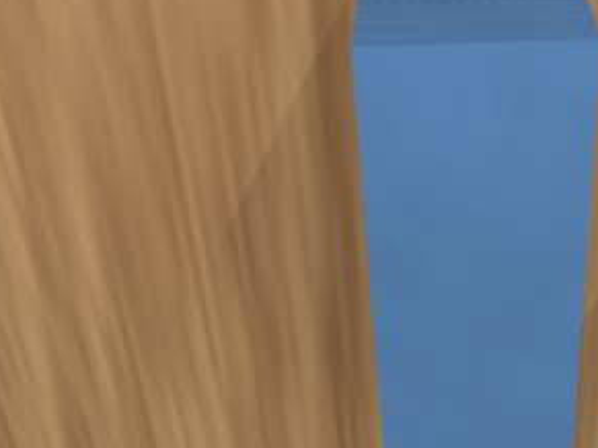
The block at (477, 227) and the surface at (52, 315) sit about 12 centimeters from each other.
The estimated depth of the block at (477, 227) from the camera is 19 centimeters.
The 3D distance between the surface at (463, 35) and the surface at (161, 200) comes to 9 centimeters.
